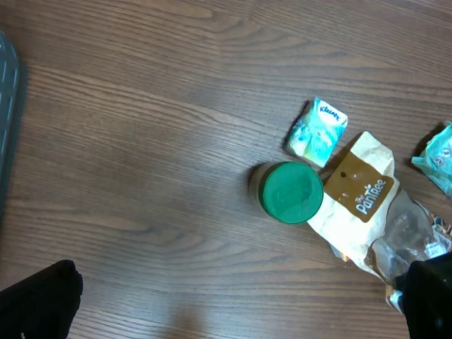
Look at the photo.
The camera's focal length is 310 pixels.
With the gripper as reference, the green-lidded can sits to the right.
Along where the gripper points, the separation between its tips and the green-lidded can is 20.5cm.
